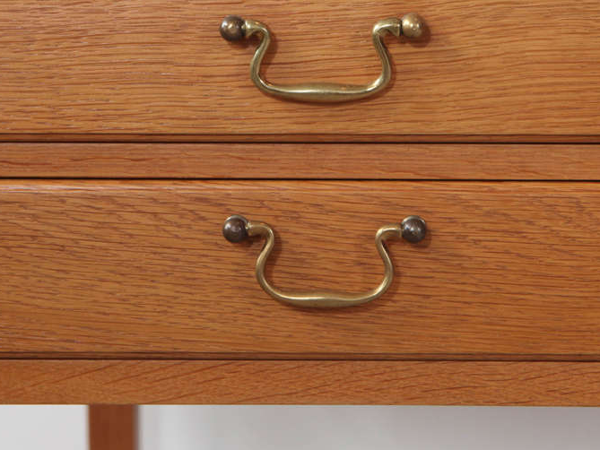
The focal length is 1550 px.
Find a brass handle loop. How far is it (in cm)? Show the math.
Position in the image: (320, 90)
Endpoints: (226, 38), (423, 32)
Apparent size = sqrt((423 - 226)^2 + (38 - 32)^2) = 197 px
Physical size: about 9.9 cm
Depth = focal length * physical size / apparent size = 1550 * 9.9 / 197 = 77.9 cm
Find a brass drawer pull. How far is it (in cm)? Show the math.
Position in the image: (324, 299)
Endpoints: (222, 235), (424, 237)
Apparent size = sqrt((424 - 222)^2 + (237 - 235)^2) = 202 px
Physical size: about 10.2 cm
Depth = focal length * physical size / apparent size = 1550 * 10.2 / 202 = 78.3 cm
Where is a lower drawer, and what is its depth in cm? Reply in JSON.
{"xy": [326, 243], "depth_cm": 79.0}
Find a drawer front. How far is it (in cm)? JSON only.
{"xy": [326, 38], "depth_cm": 78.1}
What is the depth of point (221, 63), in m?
0.783
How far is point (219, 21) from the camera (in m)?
0.781
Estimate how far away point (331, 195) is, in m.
0.787
